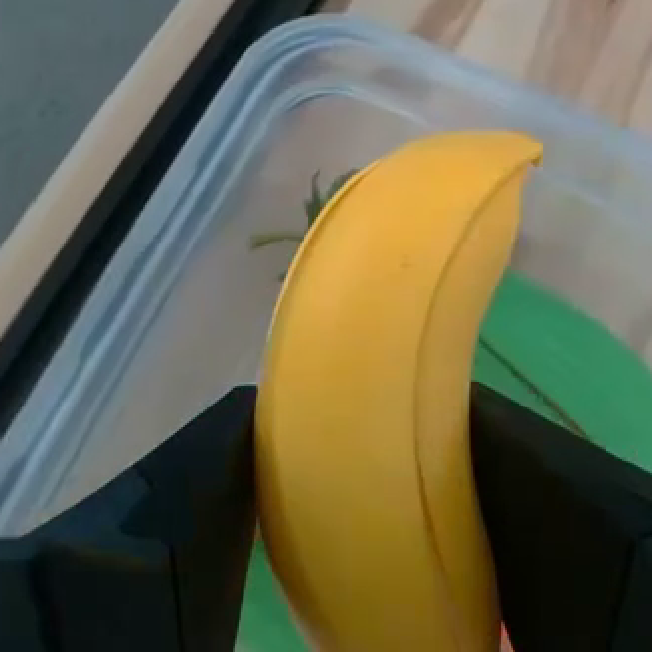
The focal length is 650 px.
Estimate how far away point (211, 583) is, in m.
0.072
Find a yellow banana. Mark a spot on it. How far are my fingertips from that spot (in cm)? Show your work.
Where the fingertips would meet: pixel (353, 413), depth: about 11.0 cm
Yellow banana: pixel (398, 336), depth: about 8.4 cm
Forward = object depth - fingertip depth = 8.4 - 11.0 = -2.6 cm
Right of the fingertips: about 0.4 cm
Down from the fingertips: about -1.4 cm
Total distance = sqrt(forward^2 + right^2 + down^2) = sqrt((-2.6)^2 + 0.4^2 + (-1.4)^2) = 3.0 cm
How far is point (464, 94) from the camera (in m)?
0.147
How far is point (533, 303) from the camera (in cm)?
15.7
